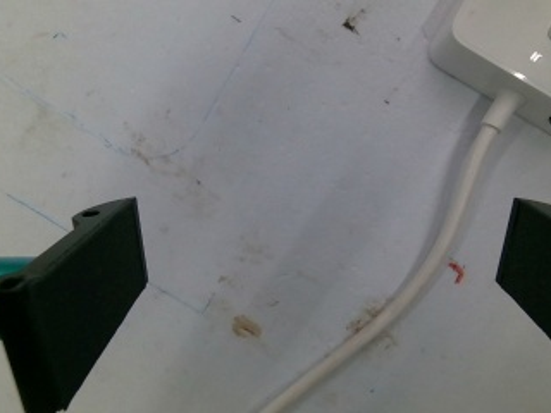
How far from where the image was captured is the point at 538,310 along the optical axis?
3.37 inches

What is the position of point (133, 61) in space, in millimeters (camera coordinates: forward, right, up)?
(198, -74, 76)

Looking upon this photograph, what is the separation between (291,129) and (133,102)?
0.085 metres

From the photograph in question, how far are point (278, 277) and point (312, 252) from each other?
2.3cm

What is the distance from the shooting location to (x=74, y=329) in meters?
0.071

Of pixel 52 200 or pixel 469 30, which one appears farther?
pixel 52 200

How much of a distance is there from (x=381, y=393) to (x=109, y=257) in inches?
6.64

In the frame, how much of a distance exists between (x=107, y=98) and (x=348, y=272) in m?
0.157

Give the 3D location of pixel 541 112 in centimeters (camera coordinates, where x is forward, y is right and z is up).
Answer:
(16.5, 12.1, 4.3)

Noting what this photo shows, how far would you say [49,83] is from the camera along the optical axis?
203mm

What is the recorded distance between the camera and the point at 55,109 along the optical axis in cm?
20.3

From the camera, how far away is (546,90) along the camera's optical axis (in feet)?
0.498

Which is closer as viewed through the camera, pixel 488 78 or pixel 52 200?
pixel 488 78

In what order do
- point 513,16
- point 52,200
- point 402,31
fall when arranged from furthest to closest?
point 52,200
point 402,31
point 513,16

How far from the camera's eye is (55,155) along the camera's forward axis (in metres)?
0.205

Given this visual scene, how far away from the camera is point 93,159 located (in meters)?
0.203

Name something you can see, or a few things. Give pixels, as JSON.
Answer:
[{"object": "white cord", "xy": [424, 272]}]

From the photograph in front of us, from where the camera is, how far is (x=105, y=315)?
0.082 m
